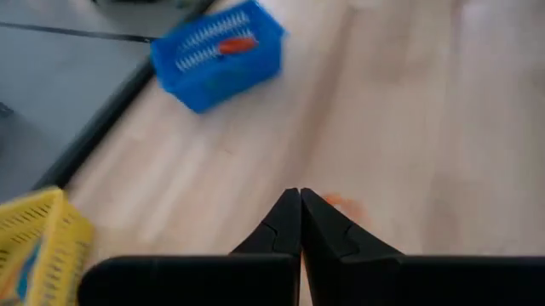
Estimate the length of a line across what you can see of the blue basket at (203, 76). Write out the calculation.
Actual size: about 15.1 cm
Edge pixels: (162, 84), (279, 24)
Size in the image = sqrt((279 - 162)^2 + (84 - 24)^2) = 131 px
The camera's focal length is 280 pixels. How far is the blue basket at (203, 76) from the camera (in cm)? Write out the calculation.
Depth = focal length * actual size / size in the image = 280 * 15.1 / 131 = 32.3 cm
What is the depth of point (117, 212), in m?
0.294
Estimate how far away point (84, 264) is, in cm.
25.4
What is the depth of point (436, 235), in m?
0.214
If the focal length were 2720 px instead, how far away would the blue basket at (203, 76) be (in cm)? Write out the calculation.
Depth = focal length * actual size / size in the image = 2720 * 15.1 / 131 = 313.5 cm
